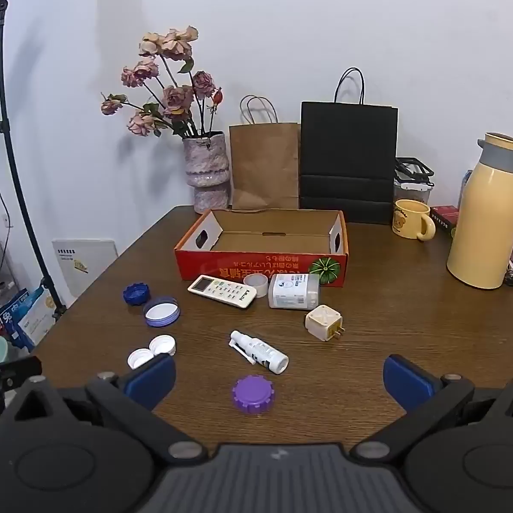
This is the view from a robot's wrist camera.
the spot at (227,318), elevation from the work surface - 0.0 inches
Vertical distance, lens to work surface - 13.6 inches
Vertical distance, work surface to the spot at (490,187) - 8.3 inches
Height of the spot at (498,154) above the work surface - 10.9 inches
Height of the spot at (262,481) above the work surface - 11.4 inches
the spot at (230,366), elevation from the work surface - 0.0 inches
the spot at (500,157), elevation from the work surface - 10.7 inches
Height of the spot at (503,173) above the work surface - 9.6 inches
